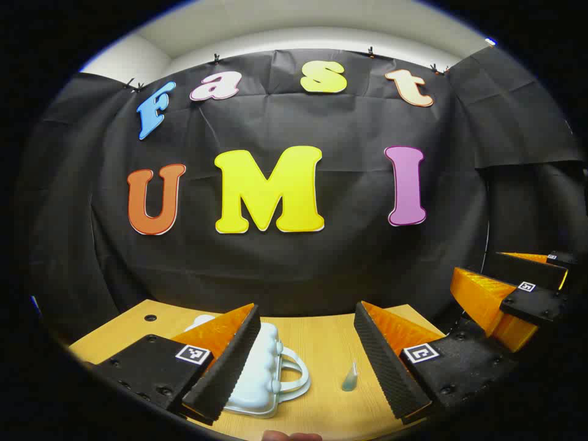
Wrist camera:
farther one between the spot at pixel (x=282, y=111) and the spot at pixel (x=384, y=327)	the spot at pixel (x=282, y=111)
the spot at pixel (x=281, y=340) depth estimate	46.9cm
the spot at pixel (x=161, y=250) z distance from camera	61.3cm
depth at the spot at pixel (x=424, y=250)	57.7cm
the spot at pixel (x=462, y=177) camera depth	54.7cm
